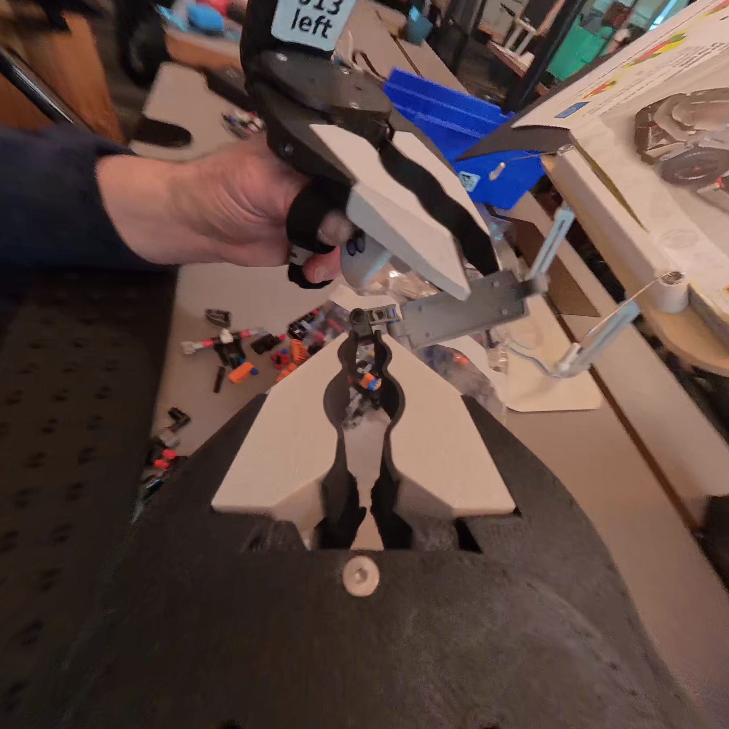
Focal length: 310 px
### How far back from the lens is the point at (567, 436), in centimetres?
Approx. 34.6 centimetres.

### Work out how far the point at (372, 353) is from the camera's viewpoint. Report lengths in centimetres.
Approx. 28.9 centimetres.

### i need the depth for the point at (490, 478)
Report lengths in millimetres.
Approx. 70 millimetres.

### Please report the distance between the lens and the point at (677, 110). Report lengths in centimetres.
Approx. 26.4 centimetres.

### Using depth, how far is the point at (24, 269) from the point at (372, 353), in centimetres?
Approx. 29.3 centimetres.

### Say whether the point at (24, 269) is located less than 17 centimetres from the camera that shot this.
No.

